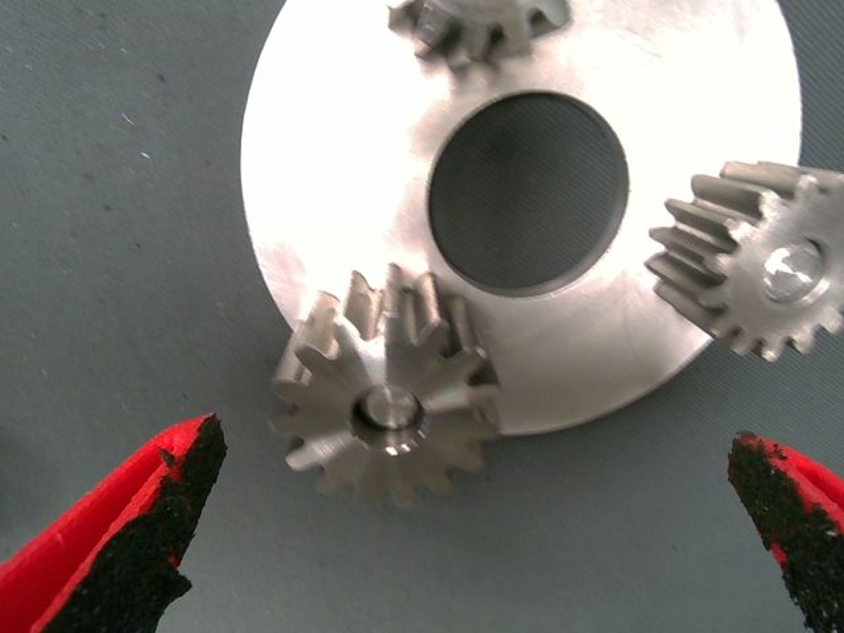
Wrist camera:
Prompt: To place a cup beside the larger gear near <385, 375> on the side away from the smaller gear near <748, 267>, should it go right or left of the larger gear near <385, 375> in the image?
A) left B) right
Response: A

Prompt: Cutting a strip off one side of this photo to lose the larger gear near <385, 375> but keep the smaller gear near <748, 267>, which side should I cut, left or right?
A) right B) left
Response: B

